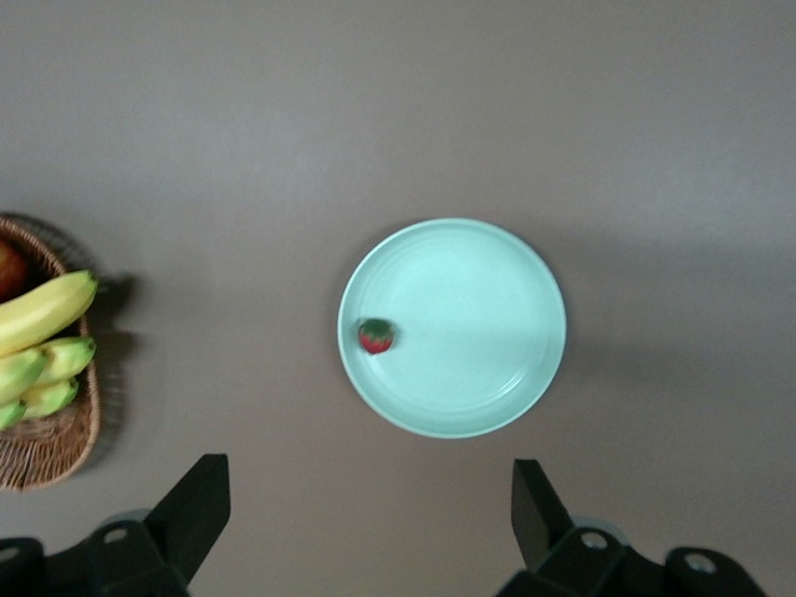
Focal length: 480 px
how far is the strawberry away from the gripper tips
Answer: Something like 0.272 metres.
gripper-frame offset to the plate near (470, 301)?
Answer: You'd move 0.072 metres to the right, 0.040 metres up and 0.279 metres forward.
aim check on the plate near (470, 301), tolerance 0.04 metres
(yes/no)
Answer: No
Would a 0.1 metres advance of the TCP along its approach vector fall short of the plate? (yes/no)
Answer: Yes
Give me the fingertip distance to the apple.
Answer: approx 0.439 metres
